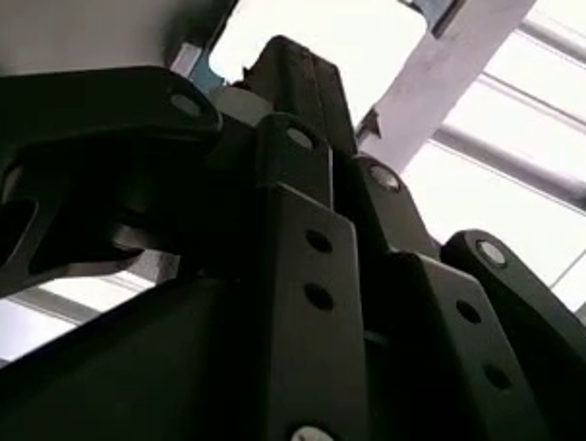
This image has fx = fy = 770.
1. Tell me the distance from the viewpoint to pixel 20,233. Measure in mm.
Approximately 97 millimeters
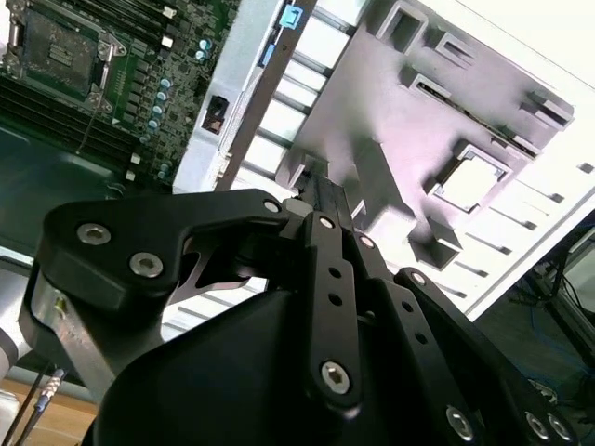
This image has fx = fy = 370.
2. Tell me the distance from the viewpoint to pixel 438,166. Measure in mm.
Approximately 376 millimeters
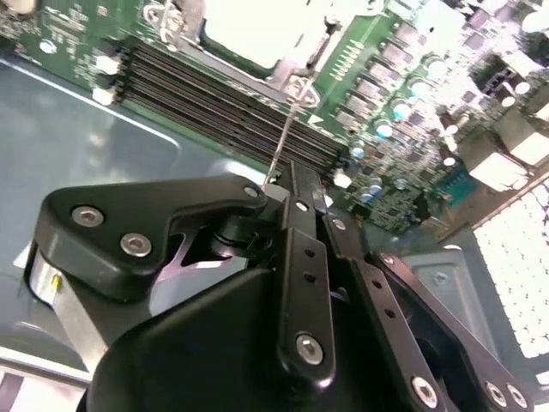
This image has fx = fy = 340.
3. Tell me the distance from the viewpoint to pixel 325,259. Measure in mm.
Approximately 94 millimeters
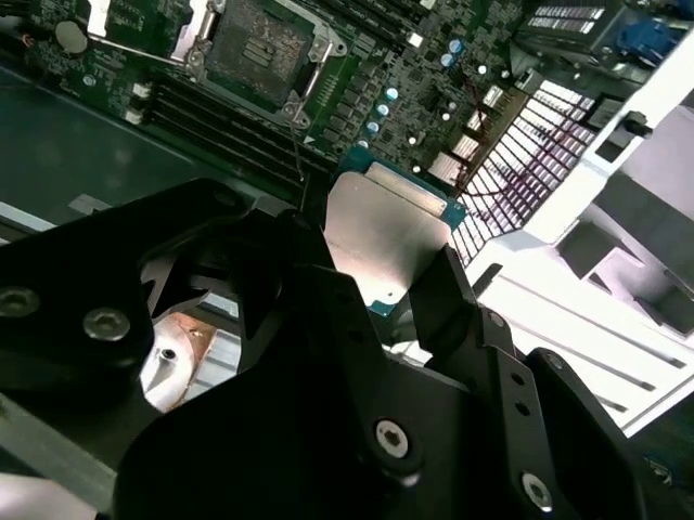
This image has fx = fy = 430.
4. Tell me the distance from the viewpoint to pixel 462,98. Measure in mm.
Approximately 298 millimeters
